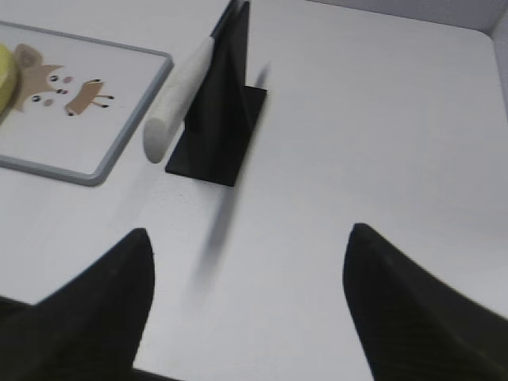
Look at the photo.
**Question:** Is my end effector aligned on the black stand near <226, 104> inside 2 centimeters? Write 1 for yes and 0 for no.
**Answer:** 0

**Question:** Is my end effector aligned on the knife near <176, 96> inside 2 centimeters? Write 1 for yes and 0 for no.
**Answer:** 0

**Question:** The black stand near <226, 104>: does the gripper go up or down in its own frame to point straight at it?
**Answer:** Down.

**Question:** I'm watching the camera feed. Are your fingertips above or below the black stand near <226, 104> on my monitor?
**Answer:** Below.

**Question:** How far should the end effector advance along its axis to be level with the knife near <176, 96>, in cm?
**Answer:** 18.3 centimeters.

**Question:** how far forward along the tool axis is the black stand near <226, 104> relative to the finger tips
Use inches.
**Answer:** 12.2 inches.

